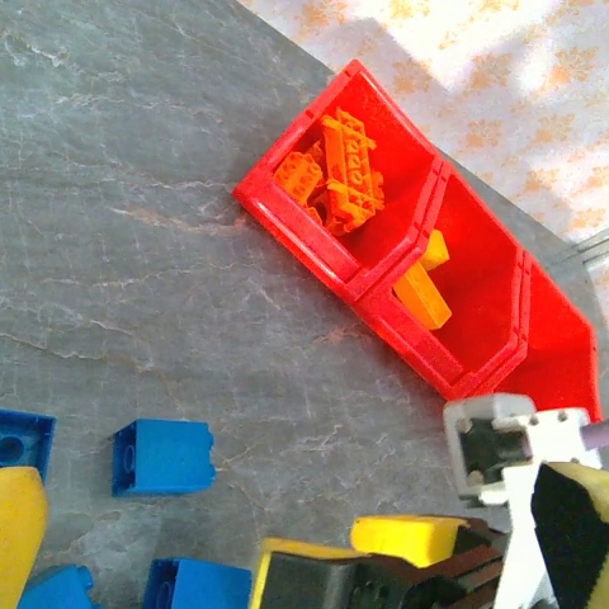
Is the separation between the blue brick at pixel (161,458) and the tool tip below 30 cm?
Yes
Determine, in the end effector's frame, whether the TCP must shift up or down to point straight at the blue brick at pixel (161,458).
Down
